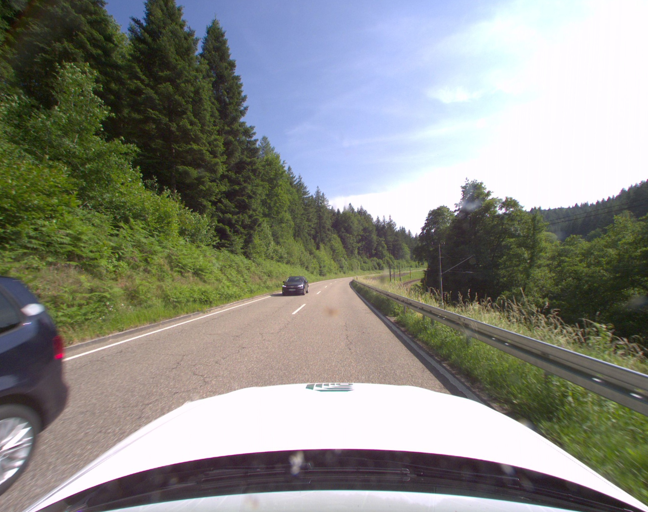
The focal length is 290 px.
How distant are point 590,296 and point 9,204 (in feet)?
153

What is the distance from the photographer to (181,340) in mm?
6991

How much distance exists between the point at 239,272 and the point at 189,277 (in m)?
8.21

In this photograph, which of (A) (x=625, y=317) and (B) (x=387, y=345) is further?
(A) (x=625, y=317)

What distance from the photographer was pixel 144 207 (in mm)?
13819

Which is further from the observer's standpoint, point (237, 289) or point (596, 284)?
point (596, 284)

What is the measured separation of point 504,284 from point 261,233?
37.8 meters

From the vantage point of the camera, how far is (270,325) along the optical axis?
29.1 ft

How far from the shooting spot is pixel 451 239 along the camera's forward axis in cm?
6117

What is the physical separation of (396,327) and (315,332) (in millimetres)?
2399

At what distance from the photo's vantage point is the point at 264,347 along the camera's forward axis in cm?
616

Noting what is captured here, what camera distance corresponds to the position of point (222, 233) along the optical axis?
2710 centimetres

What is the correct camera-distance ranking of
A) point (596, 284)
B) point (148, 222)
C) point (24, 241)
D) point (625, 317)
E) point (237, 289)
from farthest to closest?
point (596, 284) → point (625, 317) → point (237, 289) → point (148, 222) → point (24, 241)

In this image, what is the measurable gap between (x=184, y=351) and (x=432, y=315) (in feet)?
18.6

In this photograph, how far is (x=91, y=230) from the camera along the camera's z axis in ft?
29.6

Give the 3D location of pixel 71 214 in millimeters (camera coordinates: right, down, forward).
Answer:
(-7966, -1261, 9254)

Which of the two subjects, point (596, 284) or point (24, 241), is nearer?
point (24, 241)

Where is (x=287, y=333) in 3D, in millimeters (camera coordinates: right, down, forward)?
(-963, 2037, 7568)

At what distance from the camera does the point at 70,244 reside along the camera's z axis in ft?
26.9

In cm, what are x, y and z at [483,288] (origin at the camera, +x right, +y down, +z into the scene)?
(3165, 645, 5674)

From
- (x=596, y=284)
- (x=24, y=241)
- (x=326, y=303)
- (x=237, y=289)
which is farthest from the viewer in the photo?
(x=596, y=284)

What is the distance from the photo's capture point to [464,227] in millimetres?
58446

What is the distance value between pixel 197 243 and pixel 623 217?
143 ft
